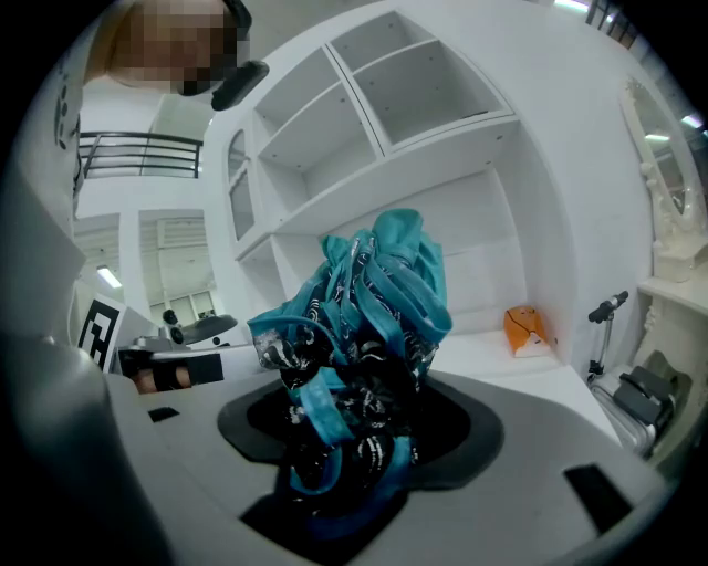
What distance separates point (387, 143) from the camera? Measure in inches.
Point (387, 143) sits about 13 in away.
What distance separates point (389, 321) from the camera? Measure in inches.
Point (389, 321) sits about 3 in away.
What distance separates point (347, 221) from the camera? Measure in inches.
Point (347, 221) sits about 29 in away.
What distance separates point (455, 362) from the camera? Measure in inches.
Point (455, 362) sits about 17 in away.
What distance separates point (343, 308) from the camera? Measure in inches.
Point (343, 308) sits about 3 in away.
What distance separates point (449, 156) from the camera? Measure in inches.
Point (449, 156) sits about 14 in away.
